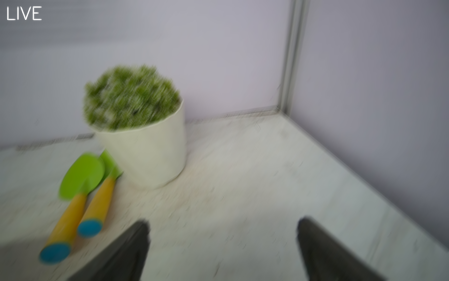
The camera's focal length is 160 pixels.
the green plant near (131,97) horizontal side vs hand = Left
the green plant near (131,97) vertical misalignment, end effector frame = Up: 3.8 cm
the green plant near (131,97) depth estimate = 21.3 cm
